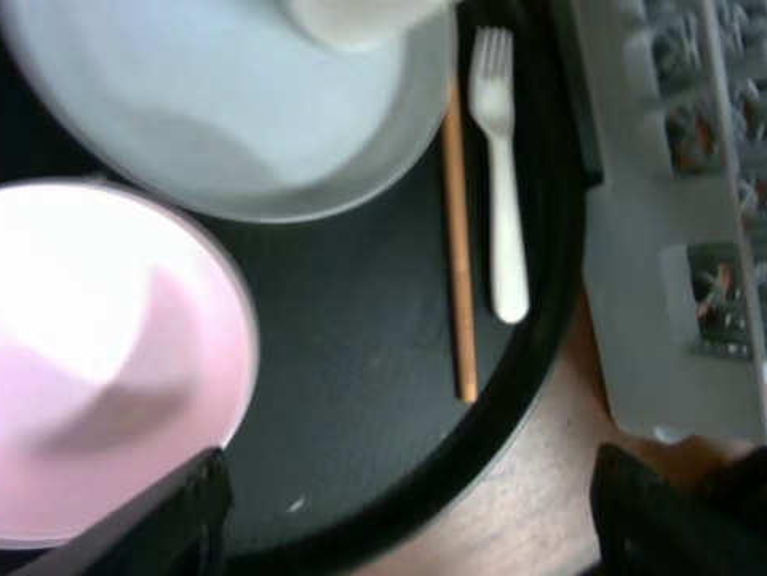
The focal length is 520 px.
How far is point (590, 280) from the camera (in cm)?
33.4
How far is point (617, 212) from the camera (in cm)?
30.2
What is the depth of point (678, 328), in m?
0.293
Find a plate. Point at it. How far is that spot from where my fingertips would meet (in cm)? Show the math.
Where the fingertips would meet: at (409, 473), depth ~ 9.5 cm
Plate: at (262, 127), depth ~ 24.3 cm
Forward = object depth - fingertip depth = 24.3 - 9.5 = 14.8 cm
Right of the fingertips ~ -7.1 cm
Down from the fingertips ~ -11.0 cm
Straight-line distance = sqrt(forward**2 + right**2 + down**2) = sqrt(14.8**2 + (-7.1)**2 + (-11.0)**2) = 19.8 cm
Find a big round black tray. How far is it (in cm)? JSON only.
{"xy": [361, 447], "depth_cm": 27.1}
